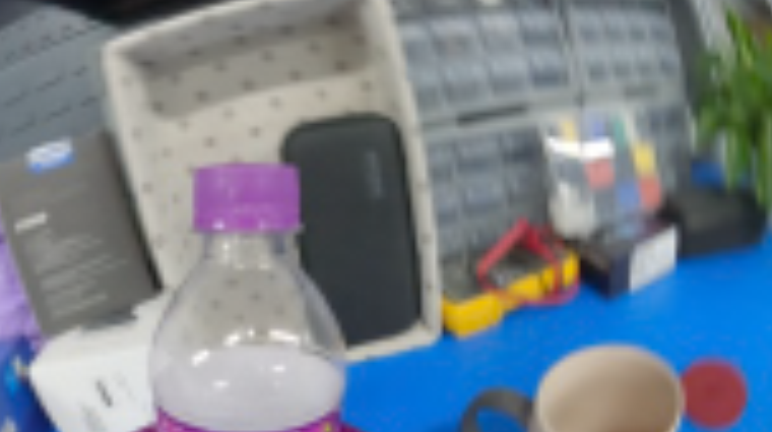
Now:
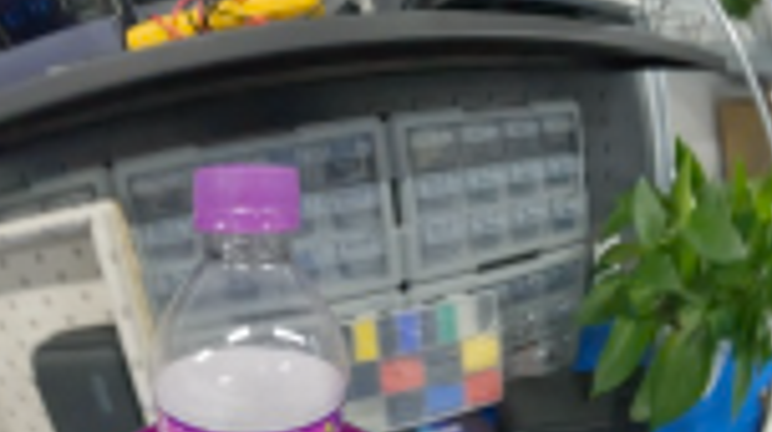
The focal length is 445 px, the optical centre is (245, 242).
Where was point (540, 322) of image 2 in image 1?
[666, 156]
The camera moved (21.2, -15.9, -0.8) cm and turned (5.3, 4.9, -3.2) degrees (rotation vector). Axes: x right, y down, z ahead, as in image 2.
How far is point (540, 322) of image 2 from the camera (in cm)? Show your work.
Match in image 1: (666, 156)
Lens distortion: too large to triangulate
Estimated depth ≈ 48.1 cm
